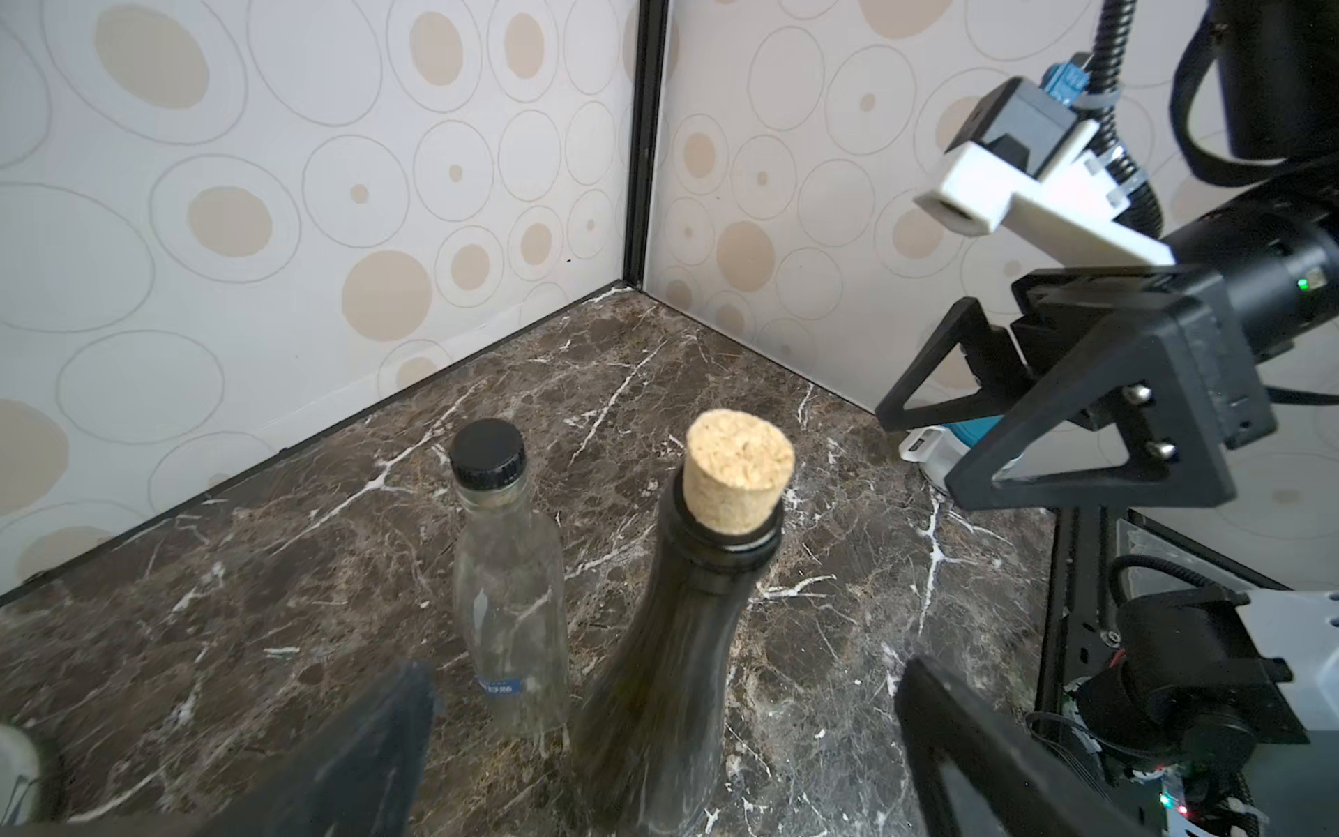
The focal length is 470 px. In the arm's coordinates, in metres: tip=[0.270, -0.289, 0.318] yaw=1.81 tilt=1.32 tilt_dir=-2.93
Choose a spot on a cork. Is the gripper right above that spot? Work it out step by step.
Cork: at (739, 471)
Going straight down, the gripper lands: below the picture
Error right in the picture ~ 0.011 m
Error up in the picture ~ 0.023 m
Picture right, in the arm's axes = (cos(yaw), sin(yaw)) = (cos(1.81), sin(1.81)) = (-0.237, 0.972)
Picture up, in the arm's axes = (-sin(yaw), cos(yaw)) = (-0.972, -0.237)
Move = error right * picture right + error up * picture up = 0.011 * (-0.237, 0.972) + 0.023 * (-0.972, -0.237) = (-0.025, 0.005) m
Target = tip + move = (0.270, -0.289) + (-0.025, 0.005) = (0.245, -0.284) m
Distance to move = sqrt((-0.025)**2 + 0.005**2) = 0.025 m
Lined up (within 0.02 m)? 0.025 >= 0.02, so no
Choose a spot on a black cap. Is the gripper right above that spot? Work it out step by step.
Black cap: at (489, 455)
Going straight down, the gripper lands: below the picture
Error right in the picture ~ -0.065 m
Error up in the picture ~ 0.091 m
Picture right, in the arm's axes = (cos(yaw), sin(yaw)) = (cos(1.81), sin(1.81)) = (-0.237, 0.972)
Picture up, in the arm's axes = (-sin(yaw), cos(yaw)) = (-0.972, -0.237)
Move = error right * picture right + error up * picture up = -0.065 * (-0.237, 0.972) + 0.091 * (-0.972, -0.237) = (-0.073, -0.085) m
Target = tip + move = (0.270, -0.289) + (-0.073, -0.085) = (0.197, -0.374) m
Distance to move = sqrt((-0.073)**2 + (-0.085)**2) = 0.112 m
Lined up (within 0.02 m)? 0.112 >= 0.02, so no
